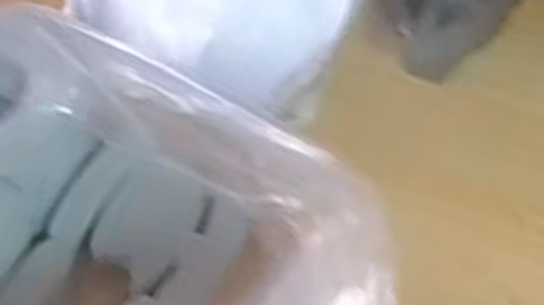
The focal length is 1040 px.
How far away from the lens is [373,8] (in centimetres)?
73.0

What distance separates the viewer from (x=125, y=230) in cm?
62.4

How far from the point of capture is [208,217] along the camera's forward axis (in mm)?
630

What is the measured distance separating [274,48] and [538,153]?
0.615 feet

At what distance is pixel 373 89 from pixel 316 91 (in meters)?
0.039

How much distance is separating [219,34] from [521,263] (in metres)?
0.251

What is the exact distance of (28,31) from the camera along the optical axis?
589mm

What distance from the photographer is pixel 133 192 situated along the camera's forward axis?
0.649 m

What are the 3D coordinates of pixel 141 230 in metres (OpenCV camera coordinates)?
(-0.079, 0.047, 0.622)

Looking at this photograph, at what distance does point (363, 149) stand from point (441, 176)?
5.3cm

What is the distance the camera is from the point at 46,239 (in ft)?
2.041

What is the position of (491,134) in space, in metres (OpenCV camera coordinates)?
(0.144, -0.012, 0.693)

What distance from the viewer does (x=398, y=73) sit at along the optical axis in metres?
0.707

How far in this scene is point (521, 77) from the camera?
71.2cm

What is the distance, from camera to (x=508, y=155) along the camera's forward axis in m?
0.686

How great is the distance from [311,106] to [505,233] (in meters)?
0.149

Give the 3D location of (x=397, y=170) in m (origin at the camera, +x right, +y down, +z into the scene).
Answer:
(0.080, 0.011, 0.675)
